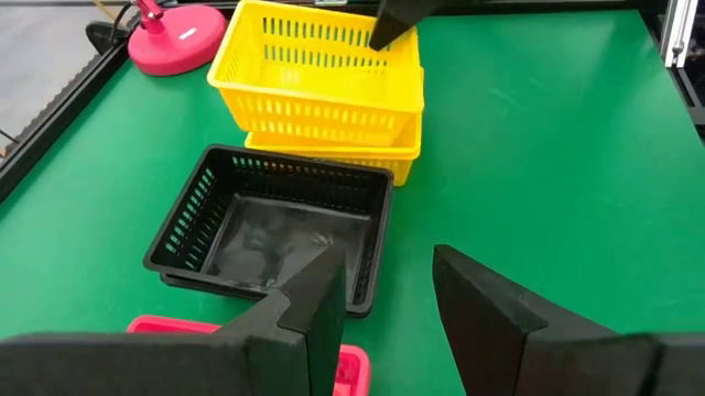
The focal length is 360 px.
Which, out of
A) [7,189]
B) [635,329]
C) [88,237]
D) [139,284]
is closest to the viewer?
[635,329]

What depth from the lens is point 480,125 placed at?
14.96 inches

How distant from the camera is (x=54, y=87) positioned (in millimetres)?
2083

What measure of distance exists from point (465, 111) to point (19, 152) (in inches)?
20.74

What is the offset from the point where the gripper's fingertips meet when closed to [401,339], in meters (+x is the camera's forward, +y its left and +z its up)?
(0.157, -0.024, -0.084)

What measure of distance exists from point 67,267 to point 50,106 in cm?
26.6

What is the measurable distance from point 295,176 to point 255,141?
50 mm

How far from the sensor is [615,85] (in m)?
0.392

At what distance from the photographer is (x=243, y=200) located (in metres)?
0.332

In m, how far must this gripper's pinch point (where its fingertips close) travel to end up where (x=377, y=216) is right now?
0.173

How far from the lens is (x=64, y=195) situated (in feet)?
1.292

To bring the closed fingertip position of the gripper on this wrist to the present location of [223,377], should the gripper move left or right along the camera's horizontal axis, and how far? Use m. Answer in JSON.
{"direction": "left", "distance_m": 0.024}

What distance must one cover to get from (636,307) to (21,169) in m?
0.629

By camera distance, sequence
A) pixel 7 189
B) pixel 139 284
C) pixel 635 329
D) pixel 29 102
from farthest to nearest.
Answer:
1. pixel 29 102
2. pixel 7 189
3. pixel 139 284
4. pixel 635 329

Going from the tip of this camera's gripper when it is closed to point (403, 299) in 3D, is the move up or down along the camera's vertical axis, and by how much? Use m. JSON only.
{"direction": "down", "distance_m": 0.059}

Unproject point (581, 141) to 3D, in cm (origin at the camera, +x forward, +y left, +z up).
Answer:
(35.2, -22.4, 6.0)

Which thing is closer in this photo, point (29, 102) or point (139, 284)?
point (139, 284)

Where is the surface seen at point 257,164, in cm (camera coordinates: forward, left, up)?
(30.2, 8.3, 3.2)

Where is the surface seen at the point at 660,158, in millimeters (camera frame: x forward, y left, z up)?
(329, -284, 40)

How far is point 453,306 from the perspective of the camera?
0.088 m

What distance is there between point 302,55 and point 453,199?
199 mm

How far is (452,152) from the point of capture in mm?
364

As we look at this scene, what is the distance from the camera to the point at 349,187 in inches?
11.74

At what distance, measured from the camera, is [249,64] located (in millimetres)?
319

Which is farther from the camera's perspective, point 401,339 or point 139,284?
point 139,284

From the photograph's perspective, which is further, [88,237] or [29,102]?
[29,102]

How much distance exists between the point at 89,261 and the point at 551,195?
43.7 cm
